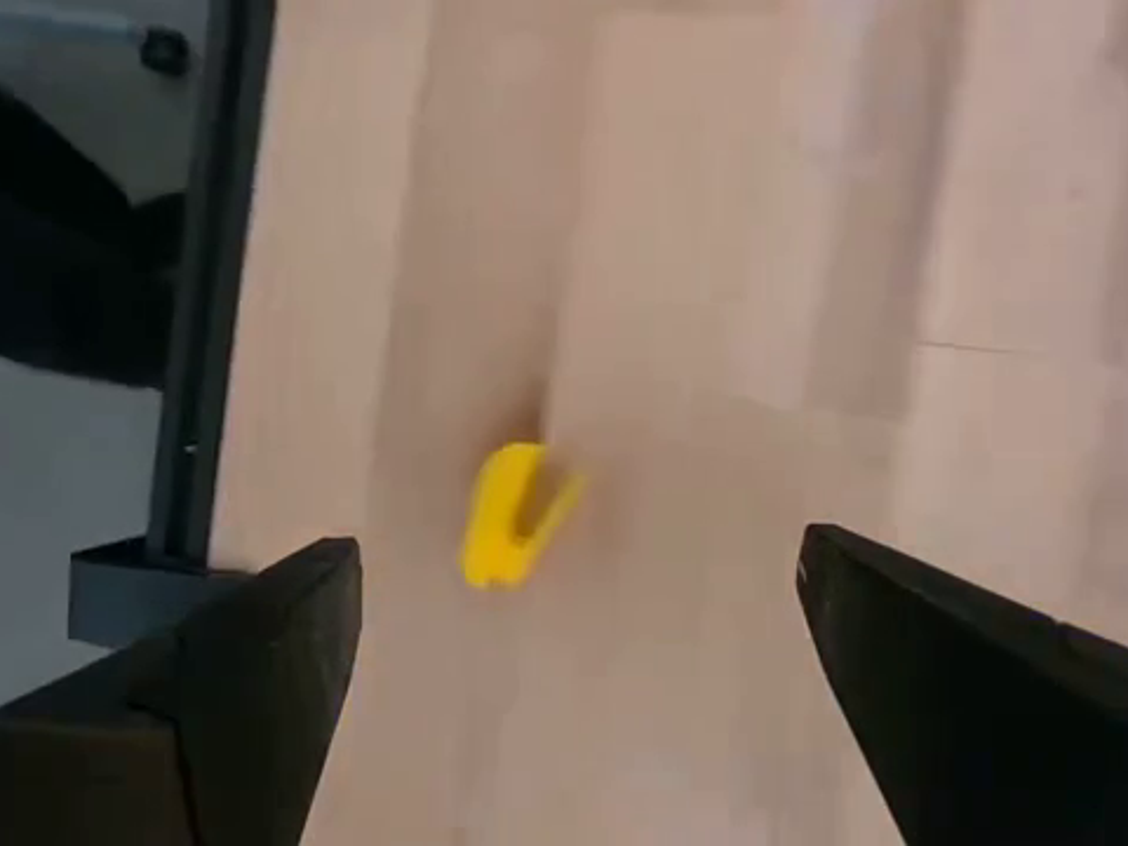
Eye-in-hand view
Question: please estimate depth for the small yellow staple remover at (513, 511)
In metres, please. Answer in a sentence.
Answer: In this image, the depth of the small yellow staple remover at (513, 511) is roughly 0.191 m.

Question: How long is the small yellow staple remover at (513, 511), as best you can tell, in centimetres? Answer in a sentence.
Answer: The estimated length of the small yellow staple remover at (513, 511) is 3.8 cm.

